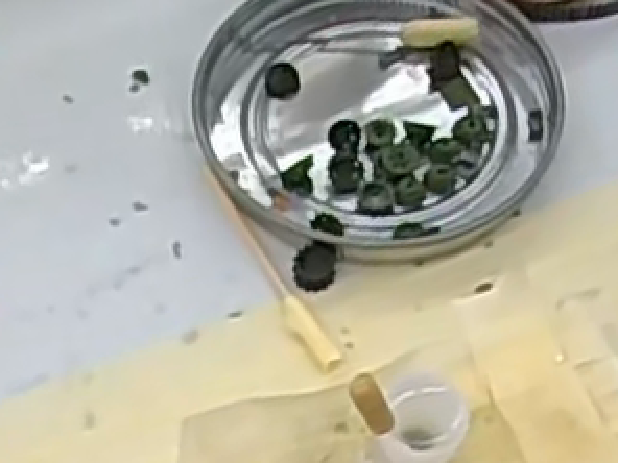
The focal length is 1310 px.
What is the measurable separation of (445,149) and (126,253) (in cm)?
7.3

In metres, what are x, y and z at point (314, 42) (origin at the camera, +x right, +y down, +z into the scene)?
(0.001, -0.044, 0.309)

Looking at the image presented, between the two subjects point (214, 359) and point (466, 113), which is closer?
point (214, 359)

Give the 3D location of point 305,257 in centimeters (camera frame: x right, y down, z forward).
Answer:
(-0.1, 0.5, 27.0)

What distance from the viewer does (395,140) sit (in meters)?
0.29

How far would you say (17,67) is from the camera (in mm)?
311

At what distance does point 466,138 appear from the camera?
0.29m

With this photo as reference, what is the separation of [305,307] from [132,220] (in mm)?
45

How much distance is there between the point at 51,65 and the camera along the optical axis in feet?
1.02

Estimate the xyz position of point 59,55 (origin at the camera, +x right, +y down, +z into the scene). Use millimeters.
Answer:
(-58, -41, 312)

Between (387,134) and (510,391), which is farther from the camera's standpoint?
(387,134)

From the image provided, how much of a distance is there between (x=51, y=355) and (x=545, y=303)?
0.331ft

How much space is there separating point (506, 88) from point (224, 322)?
0.09 m

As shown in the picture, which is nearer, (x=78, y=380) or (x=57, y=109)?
(x=78, y=380)

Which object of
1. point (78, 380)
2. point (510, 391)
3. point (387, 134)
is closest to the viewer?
point (510, 391)

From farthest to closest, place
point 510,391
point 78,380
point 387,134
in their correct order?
point 387,134, point 78,380, point 510,391

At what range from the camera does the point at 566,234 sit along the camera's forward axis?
27.8cm

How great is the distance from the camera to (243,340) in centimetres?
26.6

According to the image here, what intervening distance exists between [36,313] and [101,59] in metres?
0.07

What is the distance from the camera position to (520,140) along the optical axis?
0.956ft

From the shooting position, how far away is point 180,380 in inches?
10.30

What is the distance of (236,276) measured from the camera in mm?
274

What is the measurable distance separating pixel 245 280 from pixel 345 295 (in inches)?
0.83
